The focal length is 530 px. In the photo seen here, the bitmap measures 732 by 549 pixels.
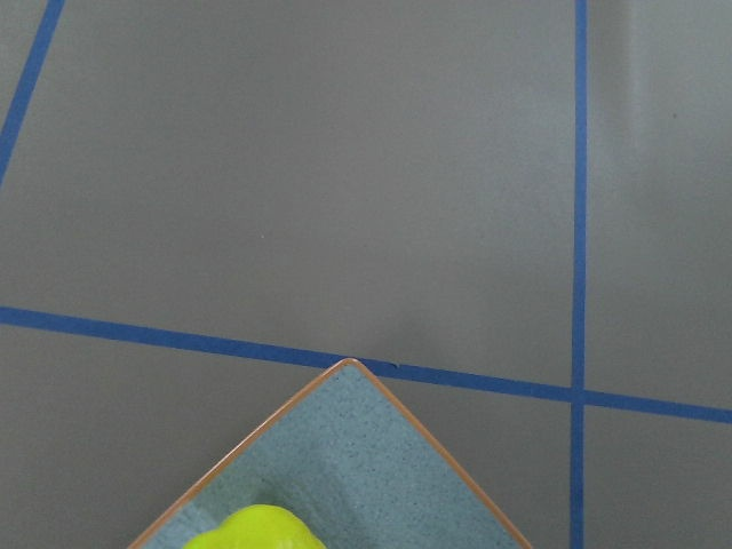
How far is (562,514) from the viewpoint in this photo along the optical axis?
353 millimetres

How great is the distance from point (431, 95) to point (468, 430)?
0.817ft

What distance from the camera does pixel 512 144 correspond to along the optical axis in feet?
1.359

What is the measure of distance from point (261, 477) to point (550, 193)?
0.960 ft

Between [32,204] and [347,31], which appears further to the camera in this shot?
[347,31]

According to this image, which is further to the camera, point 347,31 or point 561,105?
point 561,105

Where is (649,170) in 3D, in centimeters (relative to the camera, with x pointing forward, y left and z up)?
(43.6, -23.3, 8.7)

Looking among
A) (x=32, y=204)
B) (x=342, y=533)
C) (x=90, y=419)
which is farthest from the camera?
(x=32, y=204)

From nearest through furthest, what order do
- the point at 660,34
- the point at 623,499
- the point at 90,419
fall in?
the point at 90,419 < the point at 623,499 < the point at 660,34

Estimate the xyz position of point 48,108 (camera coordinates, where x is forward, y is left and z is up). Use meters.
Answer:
(0.345, 0.207, 0.110)

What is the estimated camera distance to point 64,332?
1.035 feet

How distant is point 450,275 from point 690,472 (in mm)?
224

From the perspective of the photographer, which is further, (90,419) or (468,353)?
(468,353)

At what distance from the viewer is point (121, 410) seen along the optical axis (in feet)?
1.025

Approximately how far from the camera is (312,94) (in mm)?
388

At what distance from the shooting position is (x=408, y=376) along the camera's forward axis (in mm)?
352

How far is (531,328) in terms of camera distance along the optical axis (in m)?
0.380

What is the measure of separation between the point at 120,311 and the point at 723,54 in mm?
555

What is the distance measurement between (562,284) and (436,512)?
19.5 centimetres

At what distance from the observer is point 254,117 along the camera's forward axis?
374 mm

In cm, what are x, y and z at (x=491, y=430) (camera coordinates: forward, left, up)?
(35.6, -8.4, -10.3)

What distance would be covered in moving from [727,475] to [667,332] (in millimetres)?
110

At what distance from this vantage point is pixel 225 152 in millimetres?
363
